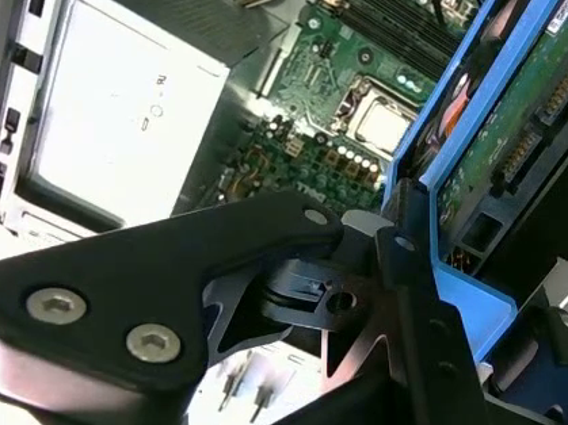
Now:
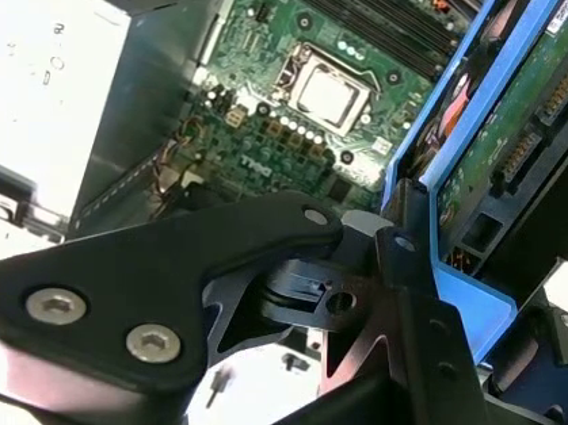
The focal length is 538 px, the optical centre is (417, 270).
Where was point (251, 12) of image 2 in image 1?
[315, 48]
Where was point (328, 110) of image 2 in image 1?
[384, 139]
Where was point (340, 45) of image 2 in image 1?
[400, 79]
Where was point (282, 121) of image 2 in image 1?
[340, 150]
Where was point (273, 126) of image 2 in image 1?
[330, 155]
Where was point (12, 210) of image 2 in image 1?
hidden
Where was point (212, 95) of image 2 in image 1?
[273, 126]
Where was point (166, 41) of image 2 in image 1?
[244, 82]
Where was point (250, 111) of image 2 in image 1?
[308, 141]
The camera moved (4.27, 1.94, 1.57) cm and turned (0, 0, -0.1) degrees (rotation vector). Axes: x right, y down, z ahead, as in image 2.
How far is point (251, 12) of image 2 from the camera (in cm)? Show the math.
Match in image 1: (315, 48)
Lens distortion: small
Corrected for the turn = (315, 48) rotated by (0, 0, 0.1) degrees = (315, 48)
Shift in x = 315 - 251 = 64 px
Pixels from centre = 315 - 417 = -102 px
Depth = (focal length * move right - pixels from centre * move ahead) / shift = (538 * 4.27 - (-102) * 1.57) / 64 = (2297.26 - (-160.14)) / 64 = 2457.4 / 64 = 38.4 cm
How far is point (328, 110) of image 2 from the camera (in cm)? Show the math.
Match in image 1: (384, 139)
Lens distortion: small
Corrected for the turn = (384, 139) rotated by (0, 0, 0.1) degrees = (384, 139)
Shift in x = 384 - 328 = 56 px
Pixels from centre = 384 - 417 = -33 px
Depth = (focal length * move right - pixels from centre * move ahead) / shift = (538 * 4.27 - (-33) * 1.57) / 56 = (2297.26 - (-51.81)) / 56 = 2349.07 / 56 = 41.9 cm
